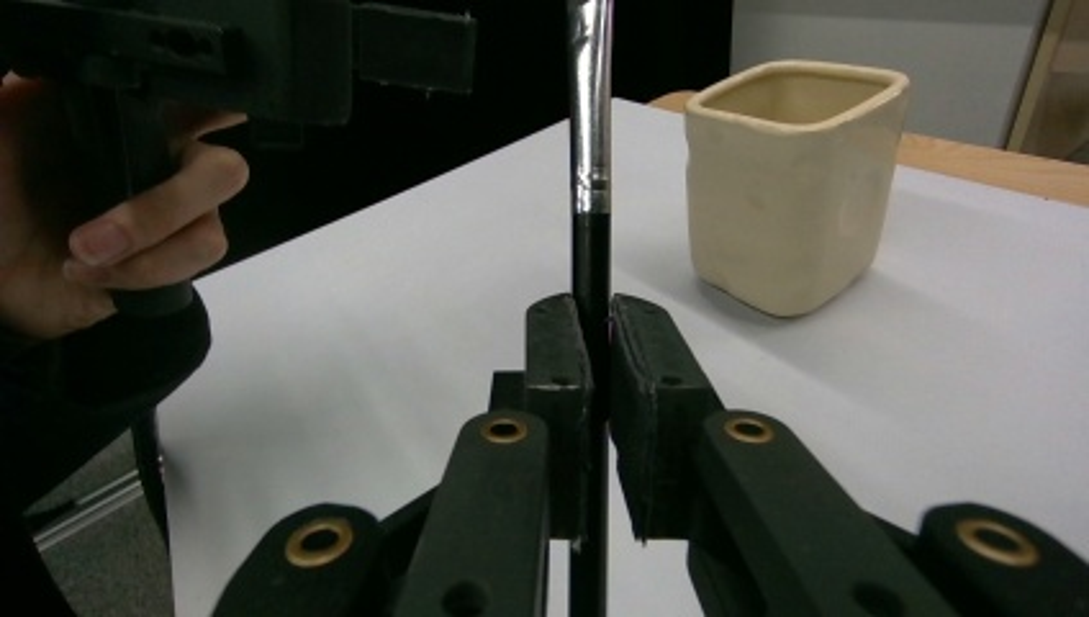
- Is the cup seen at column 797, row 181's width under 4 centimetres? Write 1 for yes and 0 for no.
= 0
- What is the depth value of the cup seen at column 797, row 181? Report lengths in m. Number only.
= 0.240
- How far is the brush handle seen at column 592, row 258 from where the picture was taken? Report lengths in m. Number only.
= 0.086
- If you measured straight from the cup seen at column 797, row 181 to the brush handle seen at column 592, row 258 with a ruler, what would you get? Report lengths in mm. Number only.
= 190
